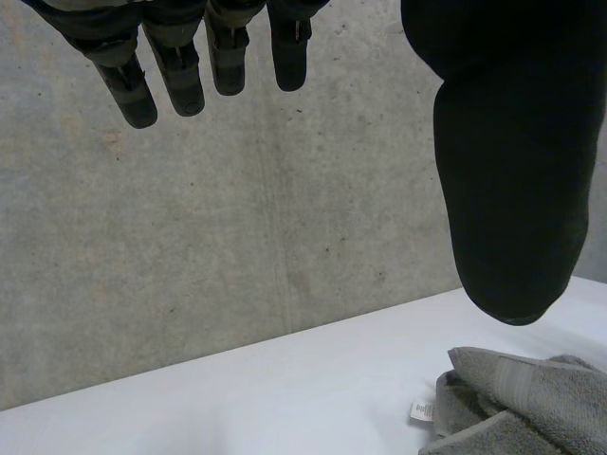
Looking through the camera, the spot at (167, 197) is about 64 cm away.
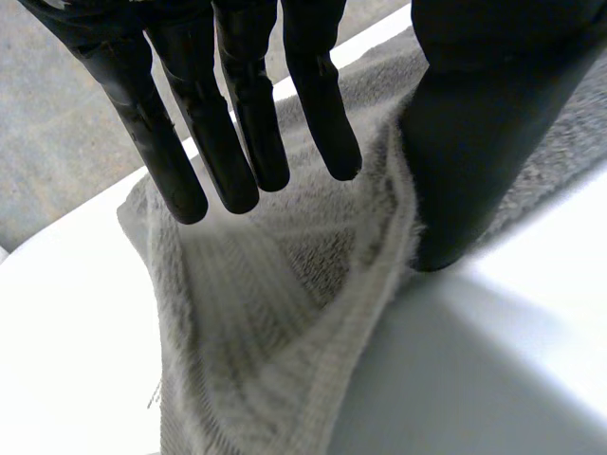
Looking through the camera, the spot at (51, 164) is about 56 cm away.
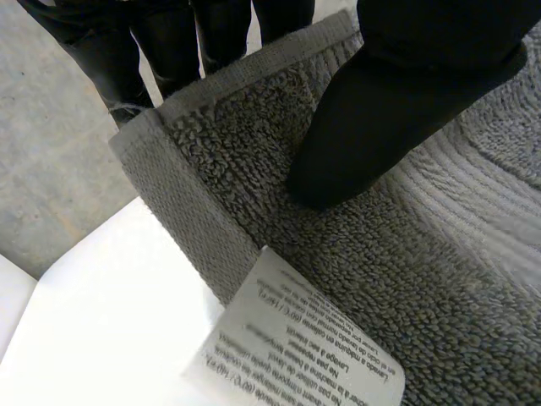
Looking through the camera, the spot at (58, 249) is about 51 cm away.
